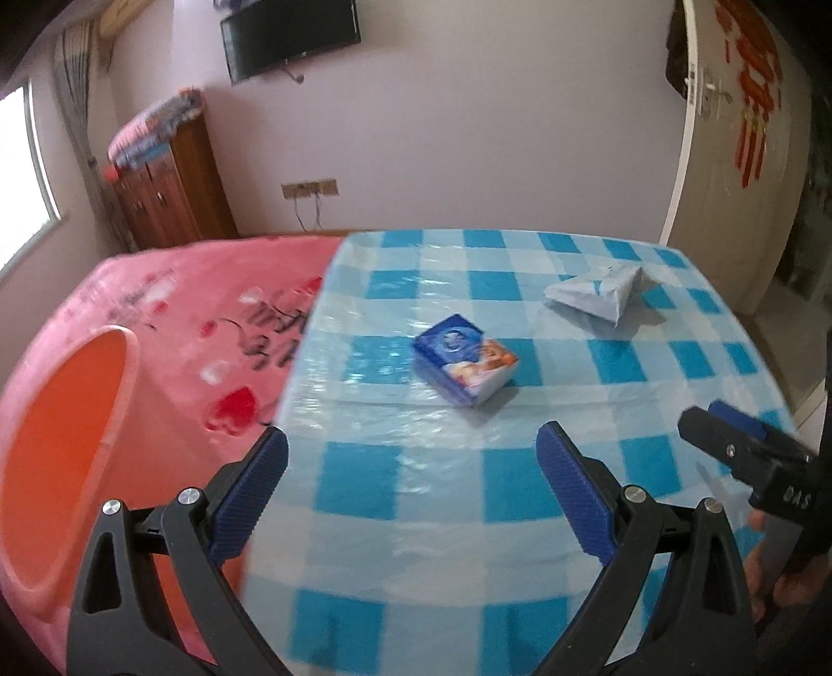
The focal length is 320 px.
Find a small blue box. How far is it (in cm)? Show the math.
Pixel: (466, 364)
Edges: (422, 332), (498, 389)
Span in pixels = √((498 − 422)² + (389 − 332)²) = 95 px
Physical span ≈ 7.7 cm
Depth = focal length × physical span ÷ span in pixels = 320 × 7.7 ÷ 95 = 25.9 cm
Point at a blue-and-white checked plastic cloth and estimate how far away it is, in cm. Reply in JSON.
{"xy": [414, 543], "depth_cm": 17.2}
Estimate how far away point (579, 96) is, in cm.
88.7
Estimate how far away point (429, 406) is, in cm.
24.6
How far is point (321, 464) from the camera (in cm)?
21.3
